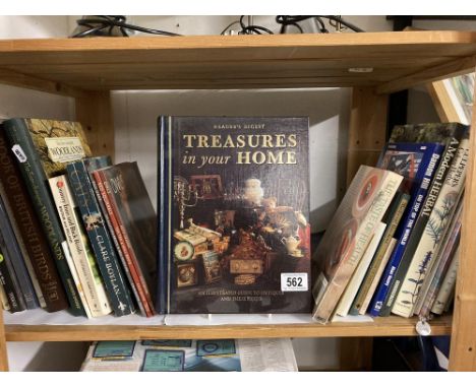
* **the dark green book at (99, 234) / the wooden shelf board at (216, 331) larger:** the wooden shelf board
* **the hardback book at (233, 214) physical width:** 21.3 centimeters
* **range to the dark green book at (99, 234):** 79.8 centimeters
